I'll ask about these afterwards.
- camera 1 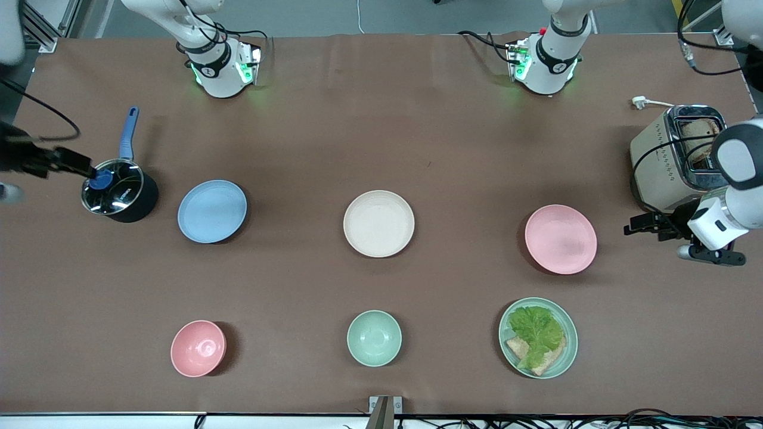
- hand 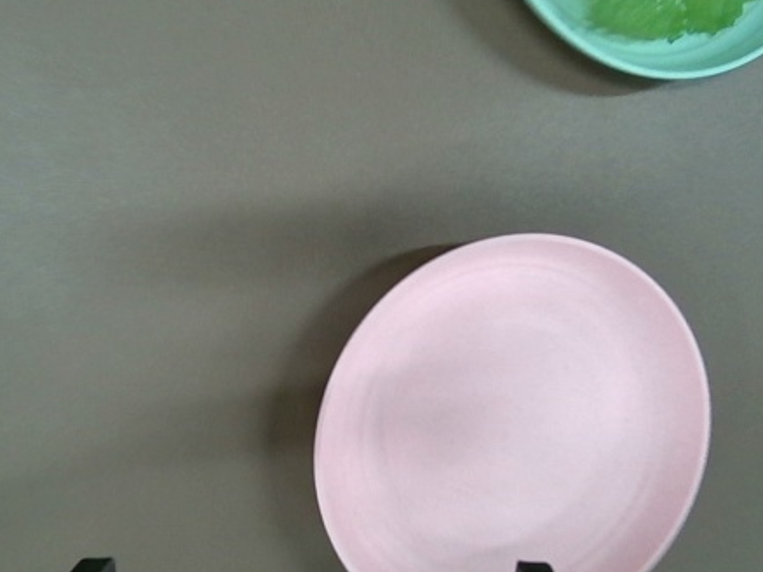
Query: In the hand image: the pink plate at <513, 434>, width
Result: about 19.9cm
